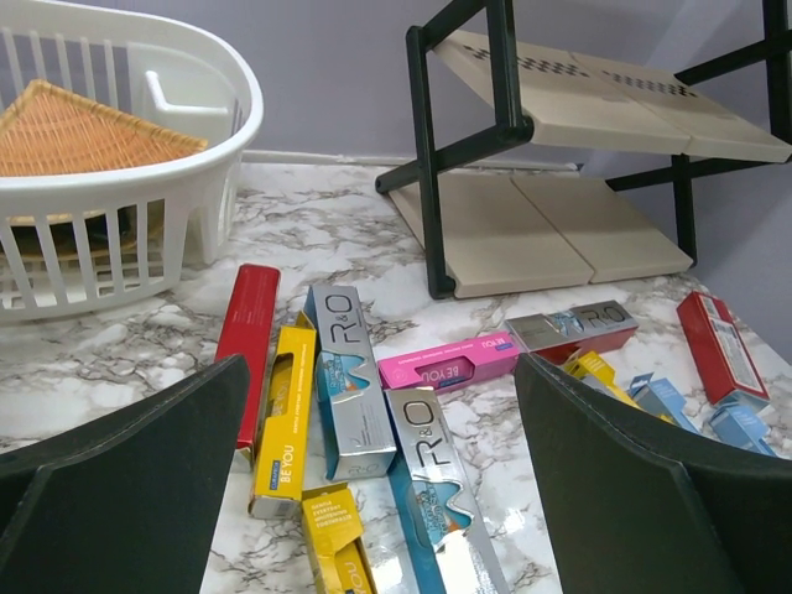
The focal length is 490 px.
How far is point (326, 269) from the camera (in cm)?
56.9
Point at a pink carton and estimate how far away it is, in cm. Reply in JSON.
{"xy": [454, 365], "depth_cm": 47.9}
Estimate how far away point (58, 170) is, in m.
0.478
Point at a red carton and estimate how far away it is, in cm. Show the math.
Position in the image: (727, 370)
Edges: (696, 365), (743, 342)
Apparent size = √((743 − 696)² + (365 − 342)²) = 52 px
Physical size ≈ 6.6 cm
Depth = focal length × physical size ÷ apparent size = 490 × 6.6 ÷ 52 = 62.2 cm
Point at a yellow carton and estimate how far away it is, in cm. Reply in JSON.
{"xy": [276, 495], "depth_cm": 33.7}
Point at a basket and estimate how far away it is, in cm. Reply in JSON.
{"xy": [94, 240], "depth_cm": 38.3}
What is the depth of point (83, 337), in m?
0.421
